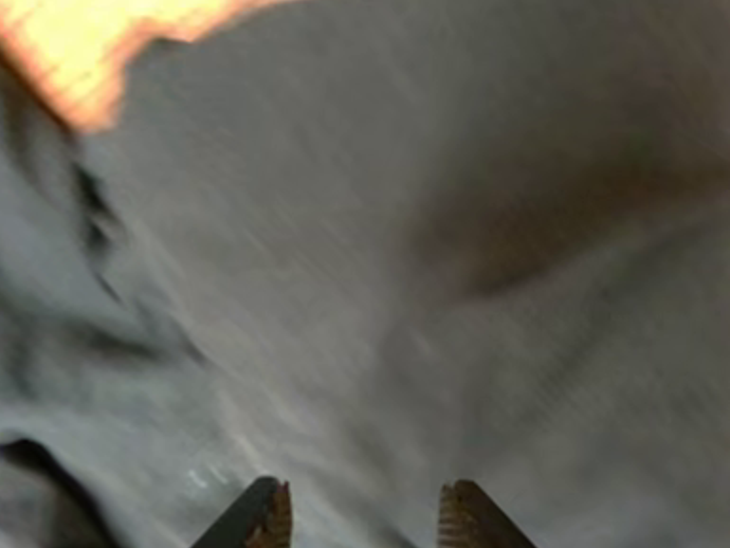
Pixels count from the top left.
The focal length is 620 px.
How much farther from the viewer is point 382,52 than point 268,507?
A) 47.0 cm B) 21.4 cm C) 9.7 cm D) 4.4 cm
C
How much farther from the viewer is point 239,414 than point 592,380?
3.1 cm.
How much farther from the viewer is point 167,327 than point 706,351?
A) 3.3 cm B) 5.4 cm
A
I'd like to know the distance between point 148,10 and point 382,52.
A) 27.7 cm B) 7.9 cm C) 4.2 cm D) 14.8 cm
B
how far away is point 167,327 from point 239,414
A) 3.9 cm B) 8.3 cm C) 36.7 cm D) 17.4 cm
A
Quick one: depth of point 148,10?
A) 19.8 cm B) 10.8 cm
A
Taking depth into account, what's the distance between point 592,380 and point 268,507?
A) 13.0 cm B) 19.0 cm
A
